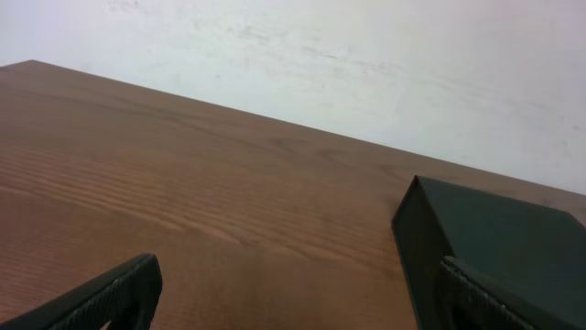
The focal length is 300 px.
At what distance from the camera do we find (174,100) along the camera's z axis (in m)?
0.588

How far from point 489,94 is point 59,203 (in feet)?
2.331

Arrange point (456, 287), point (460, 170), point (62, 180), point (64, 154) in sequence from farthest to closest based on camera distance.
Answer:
point (460, 170), point (64, 154), point (62, 180), point (456, 287)

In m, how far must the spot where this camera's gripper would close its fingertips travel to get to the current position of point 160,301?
0.203

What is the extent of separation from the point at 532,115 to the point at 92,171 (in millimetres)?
771

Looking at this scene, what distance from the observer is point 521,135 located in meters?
0.616

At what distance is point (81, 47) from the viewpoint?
0.606 metres

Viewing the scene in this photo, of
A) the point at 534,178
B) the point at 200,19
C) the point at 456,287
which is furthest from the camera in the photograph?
the point at 534,178

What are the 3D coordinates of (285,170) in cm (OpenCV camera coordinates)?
(-1.6, 0.7, 46.2)

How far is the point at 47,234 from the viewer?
10.75 inches

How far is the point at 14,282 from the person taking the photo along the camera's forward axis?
231 mm

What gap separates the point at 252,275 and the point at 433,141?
20.18 inches

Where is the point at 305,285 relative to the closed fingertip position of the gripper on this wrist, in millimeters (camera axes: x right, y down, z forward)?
(10, 84, 196)

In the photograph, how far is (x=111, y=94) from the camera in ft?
1.795

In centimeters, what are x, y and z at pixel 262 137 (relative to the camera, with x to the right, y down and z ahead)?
(-6.0, -5.0, 53.5)

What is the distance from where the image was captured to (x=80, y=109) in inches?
18.74

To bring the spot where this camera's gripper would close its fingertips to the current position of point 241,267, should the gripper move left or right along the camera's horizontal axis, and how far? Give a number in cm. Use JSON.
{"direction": "left", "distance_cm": 5.3}

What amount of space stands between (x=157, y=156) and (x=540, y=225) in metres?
0.482

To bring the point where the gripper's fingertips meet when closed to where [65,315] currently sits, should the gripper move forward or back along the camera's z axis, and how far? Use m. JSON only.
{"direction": "back", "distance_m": 0.037}

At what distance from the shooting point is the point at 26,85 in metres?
0.501

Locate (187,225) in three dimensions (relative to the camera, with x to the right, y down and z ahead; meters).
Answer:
(-0.118, 0.065, 0.322)

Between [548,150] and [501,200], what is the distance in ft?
1.299

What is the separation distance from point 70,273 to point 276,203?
0.728 ft

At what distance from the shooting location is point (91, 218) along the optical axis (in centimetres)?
29.9

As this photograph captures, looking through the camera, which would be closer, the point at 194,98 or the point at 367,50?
the point at 367,50

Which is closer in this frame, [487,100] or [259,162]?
[259,162]

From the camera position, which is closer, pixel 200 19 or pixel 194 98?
pixel 200 19
